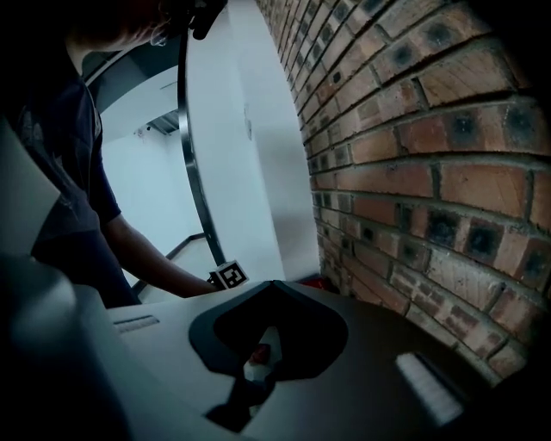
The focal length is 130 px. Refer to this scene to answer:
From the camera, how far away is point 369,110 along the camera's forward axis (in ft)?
0.54

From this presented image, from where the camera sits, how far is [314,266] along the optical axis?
1.986ft

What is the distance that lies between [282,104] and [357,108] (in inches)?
14.44

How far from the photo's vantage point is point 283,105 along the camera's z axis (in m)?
0.43

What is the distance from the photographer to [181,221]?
327.3 centimetres

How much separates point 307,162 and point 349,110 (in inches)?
10.79

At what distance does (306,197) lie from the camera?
1.722 feet

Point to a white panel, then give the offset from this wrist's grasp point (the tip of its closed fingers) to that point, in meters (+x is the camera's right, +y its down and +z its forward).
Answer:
(242,155), offset (-0.150, -0.360, 0.499)

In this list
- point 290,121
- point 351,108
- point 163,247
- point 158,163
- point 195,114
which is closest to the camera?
point 351,108

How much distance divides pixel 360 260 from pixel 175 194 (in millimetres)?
4315

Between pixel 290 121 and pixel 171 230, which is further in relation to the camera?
pixel 171 230

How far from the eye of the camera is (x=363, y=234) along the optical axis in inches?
10.77

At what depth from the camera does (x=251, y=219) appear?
0.68m

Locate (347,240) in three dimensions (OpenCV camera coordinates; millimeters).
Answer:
(212, 68, 346)

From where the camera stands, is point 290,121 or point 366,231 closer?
point 366,231

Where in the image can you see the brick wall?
[413, 172]

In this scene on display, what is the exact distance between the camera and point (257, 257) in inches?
28.95

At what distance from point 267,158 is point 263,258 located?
0.54 m

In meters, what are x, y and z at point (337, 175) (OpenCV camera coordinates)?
(0.171, -0.113, 0.322)
